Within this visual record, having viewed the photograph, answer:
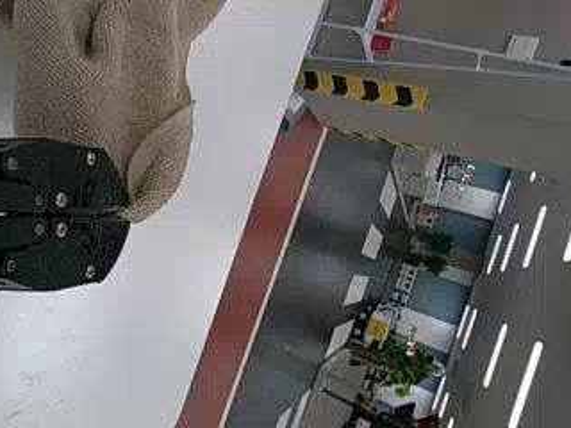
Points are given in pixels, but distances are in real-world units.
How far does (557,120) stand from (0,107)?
2.23m

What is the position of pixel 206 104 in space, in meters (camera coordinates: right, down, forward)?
(-0.097, -0.133, 0.463)

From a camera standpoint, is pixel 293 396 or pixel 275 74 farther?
pixel 293 396

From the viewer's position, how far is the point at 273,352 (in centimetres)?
386.1

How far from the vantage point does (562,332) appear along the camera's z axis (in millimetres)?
4864

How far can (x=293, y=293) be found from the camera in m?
3.85

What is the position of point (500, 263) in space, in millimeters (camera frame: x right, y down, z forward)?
(5593, 1281, 10477)

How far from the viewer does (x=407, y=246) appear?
14604 mm

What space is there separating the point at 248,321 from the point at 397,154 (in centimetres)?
469.3

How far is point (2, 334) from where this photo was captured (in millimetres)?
306

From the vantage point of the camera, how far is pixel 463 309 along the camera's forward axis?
45.815 feet

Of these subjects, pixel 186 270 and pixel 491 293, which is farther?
pixel 491 293

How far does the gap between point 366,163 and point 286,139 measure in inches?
107.16

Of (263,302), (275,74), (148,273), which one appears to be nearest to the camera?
(148,273)

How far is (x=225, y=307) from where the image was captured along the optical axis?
2538 mm

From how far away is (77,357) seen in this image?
1.266 ft

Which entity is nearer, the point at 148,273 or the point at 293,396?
the point at 148,273

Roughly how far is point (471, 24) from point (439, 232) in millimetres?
13206

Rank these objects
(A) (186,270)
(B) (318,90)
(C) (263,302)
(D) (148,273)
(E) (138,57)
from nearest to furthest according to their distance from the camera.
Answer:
(E) (138,57)
(D) (148,273)
(A) (186,270)
(B) (318,90)
(C) (263,302)

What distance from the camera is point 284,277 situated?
3.48 meters

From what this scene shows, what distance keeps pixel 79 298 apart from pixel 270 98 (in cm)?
38.8

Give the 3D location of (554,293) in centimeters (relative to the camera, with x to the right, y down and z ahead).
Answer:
(373.2, 110.8, 563.5)

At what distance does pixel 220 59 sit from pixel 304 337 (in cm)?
473.3
